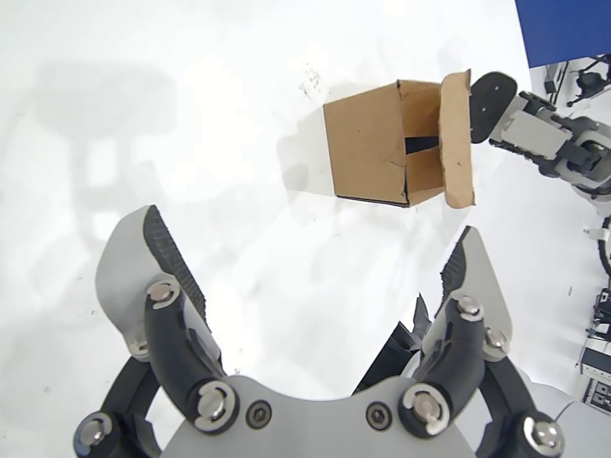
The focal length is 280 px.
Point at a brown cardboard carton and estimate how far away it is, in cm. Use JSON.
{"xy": [399, 140], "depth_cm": 19.0}
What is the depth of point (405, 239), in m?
0.33
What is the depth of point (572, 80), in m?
2.55
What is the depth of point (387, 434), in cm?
5.6
